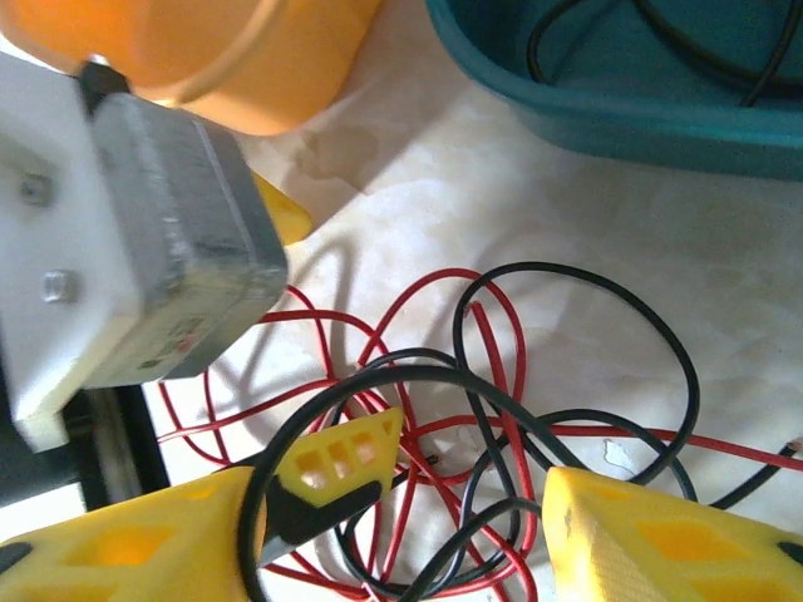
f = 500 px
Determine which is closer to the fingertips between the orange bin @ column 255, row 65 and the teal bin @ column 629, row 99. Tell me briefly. Go with the teal bin.
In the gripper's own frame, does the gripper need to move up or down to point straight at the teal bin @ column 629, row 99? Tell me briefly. It's up in the gripper's frame.
